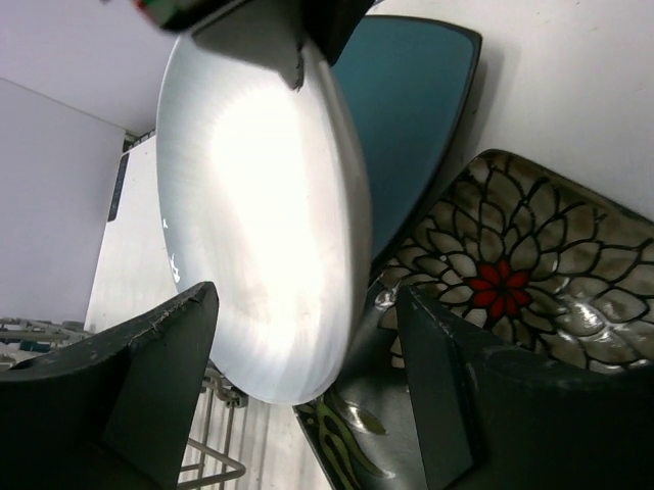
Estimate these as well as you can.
Q1. is the oval plate located at (264, 196) too far away for the fingertips if they can only reach 6 centimetres? Answer in JSON.
A1. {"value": true}

Q2. Compared to the black floral plate located at (527, 254), is the oval plate located at (264, 196) more to the left or to the right in this photo? Answer in JSON.
A2. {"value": "left"}

Q3. Would 7.8 centimetres of travel straight ahead put the fingertips short of the black floral plate located at (527, 254)? Answer in JSON.
A3. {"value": false}

